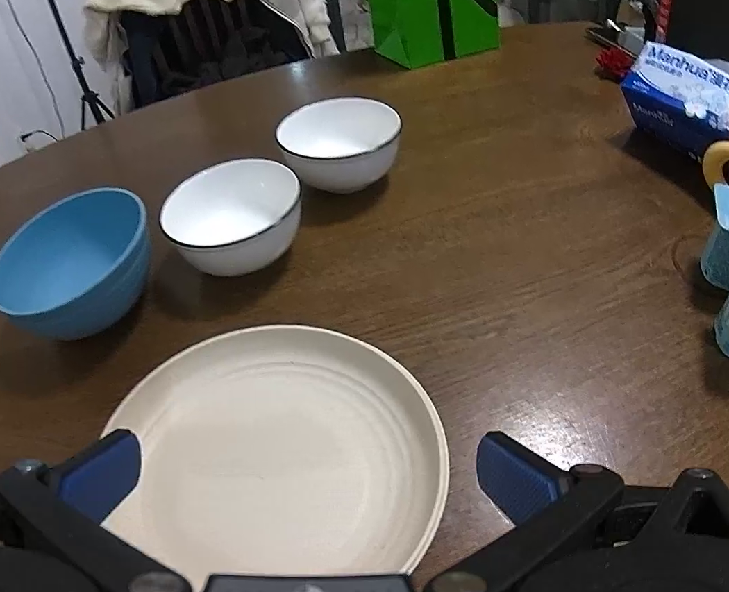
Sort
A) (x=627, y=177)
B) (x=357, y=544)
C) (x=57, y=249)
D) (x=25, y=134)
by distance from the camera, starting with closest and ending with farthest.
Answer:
(x=357, y=544) → (x=57, y=249) → (x=627, y=177) → (x=25, y=134)

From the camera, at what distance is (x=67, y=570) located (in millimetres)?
50

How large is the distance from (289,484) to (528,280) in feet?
0.781

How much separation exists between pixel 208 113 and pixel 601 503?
69.8cm

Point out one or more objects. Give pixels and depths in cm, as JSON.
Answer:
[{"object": "cream ridged plate", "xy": [282, 438], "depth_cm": 30.7}, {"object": "round brown wooden table", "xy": [518, 257], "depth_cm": 41.3}, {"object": "blue bowl", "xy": [70, 261], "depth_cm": 42.7}, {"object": "blue tissue pack", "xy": [688, 98], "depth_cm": 43.1}]

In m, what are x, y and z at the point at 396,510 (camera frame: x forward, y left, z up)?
(0.265, -0.019, -0.117)

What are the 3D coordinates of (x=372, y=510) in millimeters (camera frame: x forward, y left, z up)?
(271, -6, -119)

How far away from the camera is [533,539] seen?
67 mm

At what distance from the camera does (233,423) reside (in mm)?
313

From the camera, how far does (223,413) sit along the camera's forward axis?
12.48 inches

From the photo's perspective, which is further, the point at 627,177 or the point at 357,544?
the point at 627,177

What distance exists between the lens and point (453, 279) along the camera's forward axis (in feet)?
1.322

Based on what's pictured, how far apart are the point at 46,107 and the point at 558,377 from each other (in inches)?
79.65

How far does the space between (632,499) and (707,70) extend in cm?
53.6

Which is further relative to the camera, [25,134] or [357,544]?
[25,134]

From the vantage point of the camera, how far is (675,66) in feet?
1.449

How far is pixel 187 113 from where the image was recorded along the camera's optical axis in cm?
67.3

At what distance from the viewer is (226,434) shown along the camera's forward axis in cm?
30.8
